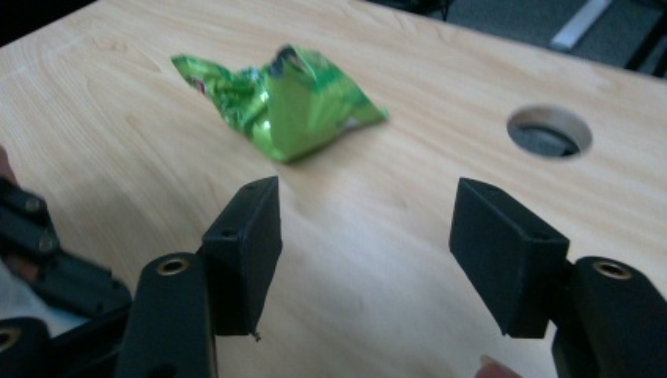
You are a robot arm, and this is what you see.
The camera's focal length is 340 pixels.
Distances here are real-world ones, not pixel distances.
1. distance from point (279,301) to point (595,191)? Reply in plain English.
The distance of point (279,301) from point (595,191) is about 18.7 cm.
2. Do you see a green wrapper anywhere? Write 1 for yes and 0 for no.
1
